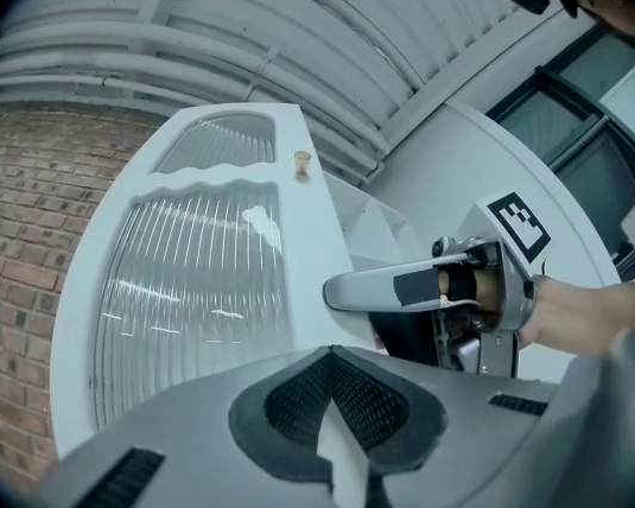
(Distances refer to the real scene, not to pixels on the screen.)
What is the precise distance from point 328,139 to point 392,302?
1.153 m

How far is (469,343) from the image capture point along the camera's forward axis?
0.322ft

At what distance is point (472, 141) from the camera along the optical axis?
2.647ft

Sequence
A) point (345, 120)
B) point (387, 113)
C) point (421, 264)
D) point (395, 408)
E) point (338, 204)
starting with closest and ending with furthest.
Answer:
point (395, 408) → point (421, 264) → point (338, 204) → point (345, 120) → point (387, 113)

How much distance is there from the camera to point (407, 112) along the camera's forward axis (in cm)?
111.1

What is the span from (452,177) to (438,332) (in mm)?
1221

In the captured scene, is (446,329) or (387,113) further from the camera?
(387,113)

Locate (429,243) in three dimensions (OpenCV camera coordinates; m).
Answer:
(0.697, -0.068, 1.008)

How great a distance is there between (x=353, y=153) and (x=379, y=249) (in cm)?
81.8

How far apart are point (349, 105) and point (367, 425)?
164.3 centimetres

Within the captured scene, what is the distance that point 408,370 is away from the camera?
0.218 feet

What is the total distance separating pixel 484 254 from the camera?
91 millimetres

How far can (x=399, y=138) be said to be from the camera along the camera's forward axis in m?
1.220

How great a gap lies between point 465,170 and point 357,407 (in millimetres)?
1327

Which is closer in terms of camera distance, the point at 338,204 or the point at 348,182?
the point at 338,204

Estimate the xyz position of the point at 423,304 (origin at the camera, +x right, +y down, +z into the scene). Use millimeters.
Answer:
(62, 30, 94)

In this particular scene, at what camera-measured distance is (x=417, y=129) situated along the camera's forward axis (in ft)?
3.816

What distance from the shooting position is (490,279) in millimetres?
96

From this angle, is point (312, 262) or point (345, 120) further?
point (345, 120)

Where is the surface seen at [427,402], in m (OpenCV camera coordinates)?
(0.038, 0.052, 0.045)

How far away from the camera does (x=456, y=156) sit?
0.904m

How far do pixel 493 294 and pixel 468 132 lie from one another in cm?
141.1

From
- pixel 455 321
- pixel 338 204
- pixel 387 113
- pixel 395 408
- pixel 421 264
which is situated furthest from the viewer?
pixel 387 113
